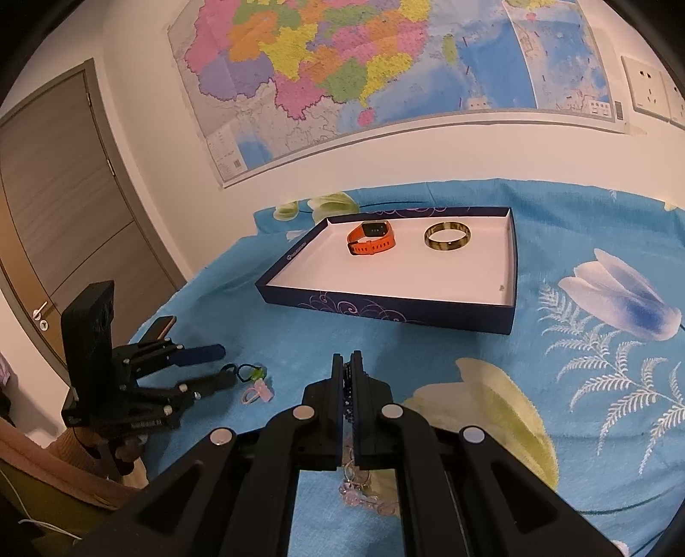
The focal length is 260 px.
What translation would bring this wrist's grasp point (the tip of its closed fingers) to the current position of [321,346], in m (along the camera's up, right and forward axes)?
(-0.011, -0.022, 0.117)

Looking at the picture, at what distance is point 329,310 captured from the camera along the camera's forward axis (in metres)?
0.279

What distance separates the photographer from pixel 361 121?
1.227ft

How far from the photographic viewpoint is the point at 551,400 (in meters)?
0.125

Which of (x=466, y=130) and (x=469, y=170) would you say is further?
(x=469, y=170)

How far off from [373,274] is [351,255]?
0.220 feet

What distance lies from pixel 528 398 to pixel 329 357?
16.9cm

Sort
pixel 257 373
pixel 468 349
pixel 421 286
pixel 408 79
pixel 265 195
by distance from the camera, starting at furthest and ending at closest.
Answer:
pixel 265 195 → pixel 408 79 → pixel 421 286 → pixel 257 373 → pixel 468 349

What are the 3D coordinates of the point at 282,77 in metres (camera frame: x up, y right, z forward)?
(0.421, -0.119, 0.364)

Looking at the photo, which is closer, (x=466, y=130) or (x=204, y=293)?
(x=466, y=130)

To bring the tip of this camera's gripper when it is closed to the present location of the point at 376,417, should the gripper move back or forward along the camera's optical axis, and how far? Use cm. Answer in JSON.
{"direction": "back", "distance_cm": 5.2}

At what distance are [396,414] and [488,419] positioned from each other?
109 mm

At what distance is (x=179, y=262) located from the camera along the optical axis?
48.13 inches

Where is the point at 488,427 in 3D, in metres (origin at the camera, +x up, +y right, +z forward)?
(-0.083, 0.092, 0.133)

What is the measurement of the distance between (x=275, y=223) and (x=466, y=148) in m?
0.462

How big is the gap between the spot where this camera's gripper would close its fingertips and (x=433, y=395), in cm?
8.1

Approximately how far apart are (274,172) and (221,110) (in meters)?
0.238

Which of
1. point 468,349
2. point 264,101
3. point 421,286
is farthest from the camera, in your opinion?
point 264,101

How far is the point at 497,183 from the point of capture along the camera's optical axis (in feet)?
1.044

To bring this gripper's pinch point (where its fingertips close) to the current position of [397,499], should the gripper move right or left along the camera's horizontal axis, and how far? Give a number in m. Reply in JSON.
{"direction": "right", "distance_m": 0.030}

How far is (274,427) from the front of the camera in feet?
0.224

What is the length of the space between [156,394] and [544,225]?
45.5 centimetres

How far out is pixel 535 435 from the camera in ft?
0.372

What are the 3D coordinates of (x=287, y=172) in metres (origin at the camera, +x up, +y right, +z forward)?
(0.275, -0.125, 0.531)

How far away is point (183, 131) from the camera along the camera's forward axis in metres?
0.593

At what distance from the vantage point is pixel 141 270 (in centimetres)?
103.8

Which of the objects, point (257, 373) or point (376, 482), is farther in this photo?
point (257, 373)
